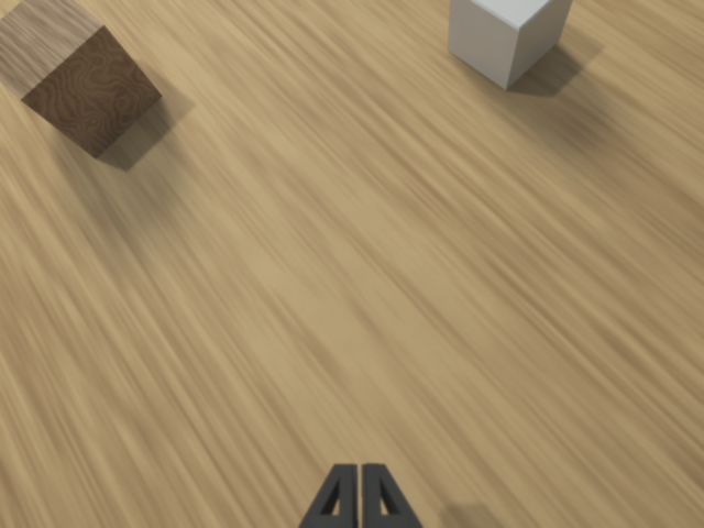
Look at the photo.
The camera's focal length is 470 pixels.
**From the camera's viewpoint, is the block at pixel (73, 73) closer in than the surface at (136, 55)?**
yep

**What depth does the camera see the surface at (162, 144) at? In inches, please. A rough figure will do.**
8in

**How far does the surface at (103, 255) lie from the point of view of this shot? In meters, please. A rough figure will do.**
0.20m

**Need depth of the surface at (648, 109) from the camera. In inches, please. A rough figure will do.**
7in

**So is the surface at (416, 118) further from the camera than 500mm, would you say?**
nope

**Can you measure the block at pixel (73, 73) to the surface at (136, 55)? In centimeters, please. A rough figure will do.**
6cm

